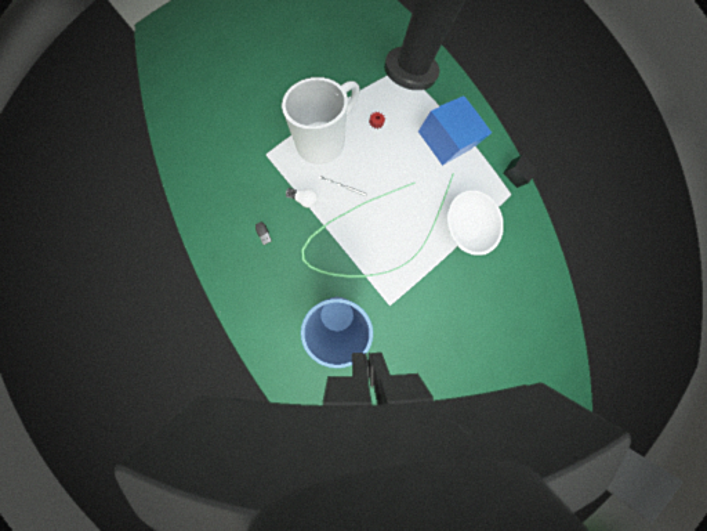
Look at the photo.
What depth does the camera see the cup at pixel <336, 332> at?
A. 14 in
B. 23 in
A
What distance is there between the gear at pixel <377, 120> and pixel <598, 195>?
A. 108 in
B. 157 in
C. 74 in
C
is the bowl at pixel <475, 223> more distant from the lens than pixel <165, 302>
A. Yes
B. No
B
